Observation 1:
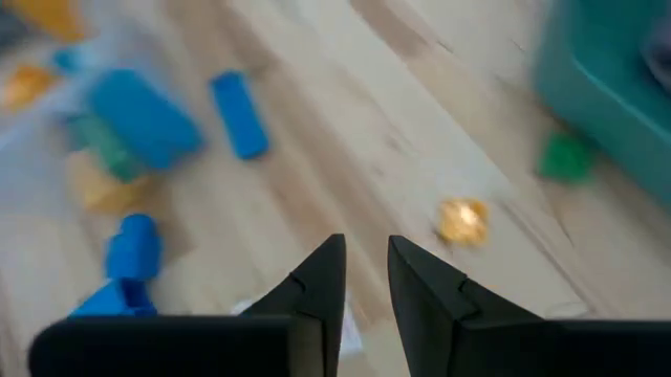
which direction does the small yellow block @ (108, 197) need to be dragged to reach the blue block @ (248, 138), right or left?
Right.
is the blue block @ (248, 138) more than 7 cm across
No.
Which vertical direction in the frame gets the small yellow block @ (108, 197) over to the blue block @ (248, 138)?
Up.
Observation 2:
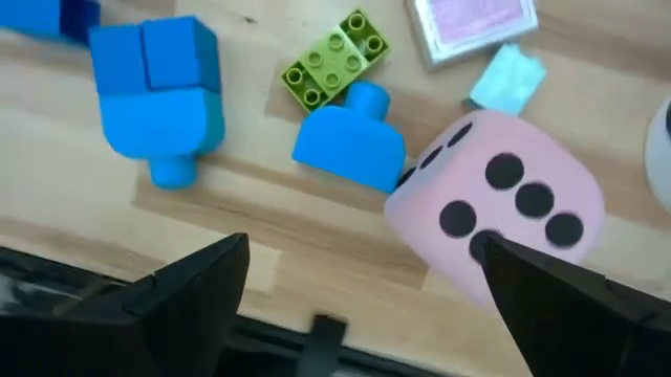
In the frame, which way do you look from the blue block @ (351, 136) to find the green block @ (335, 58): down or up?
Up.
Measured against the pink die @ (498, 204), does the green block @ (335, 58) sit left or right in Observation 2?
Left.
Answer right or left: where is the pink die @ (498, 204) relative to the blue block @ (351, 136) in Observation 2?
Right.
